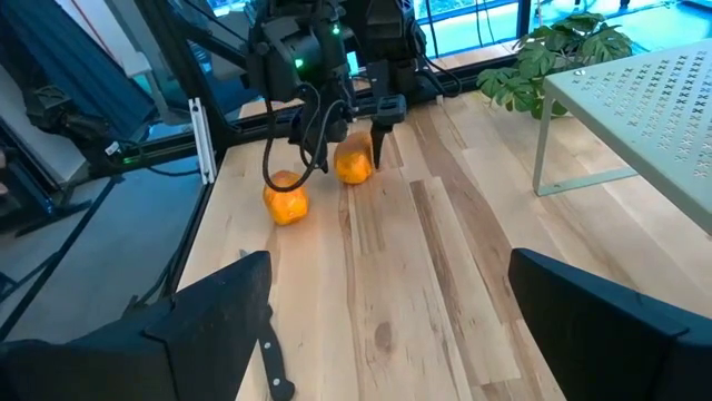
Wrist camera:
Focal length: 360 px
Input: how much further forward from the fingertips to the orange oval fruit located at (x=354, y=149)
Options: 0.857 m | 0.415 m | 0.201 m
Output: 0.415 m
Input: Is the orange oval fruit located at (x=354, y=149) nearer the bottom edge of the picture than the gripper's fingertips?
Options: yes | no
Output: no
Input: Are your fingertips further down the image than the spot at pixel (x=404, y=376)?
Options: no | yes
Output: no
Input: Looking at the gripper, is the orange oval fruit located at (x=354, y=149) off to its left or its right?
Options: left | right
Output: left
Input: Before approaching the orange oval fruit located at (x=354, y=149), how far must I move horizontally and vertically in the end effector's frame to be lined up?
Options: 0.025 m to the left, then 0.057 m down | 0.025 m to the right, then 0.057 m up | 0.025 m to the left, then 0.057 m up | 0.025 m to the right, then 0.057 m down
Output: 0.025 m to the left, then 0.057 m down
